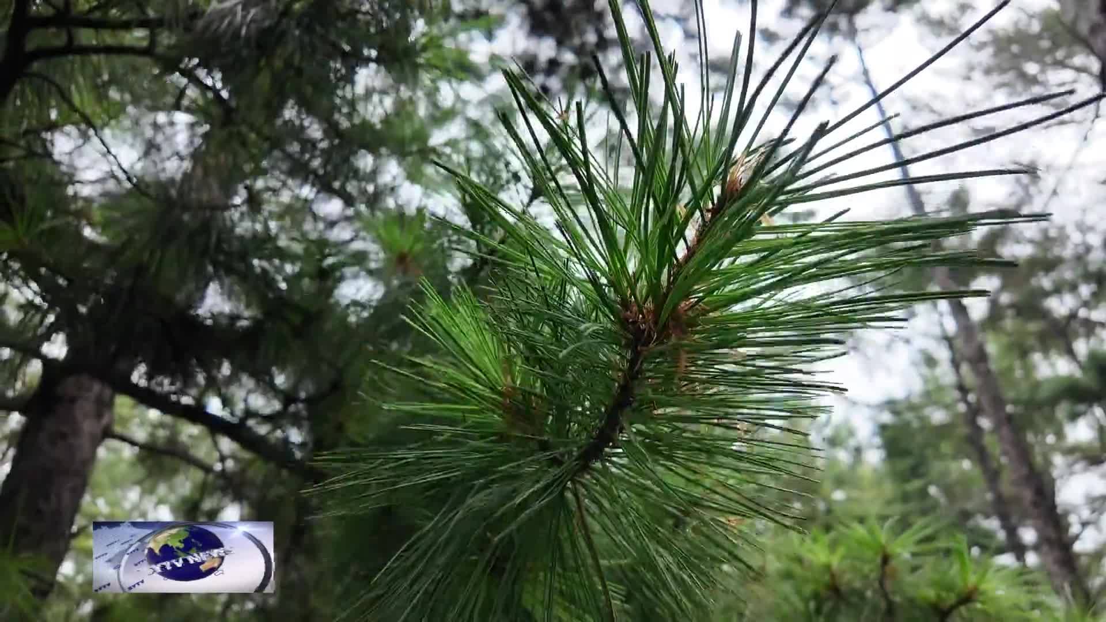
The tree branch near (212, 425) sits 362 cm from the camera.
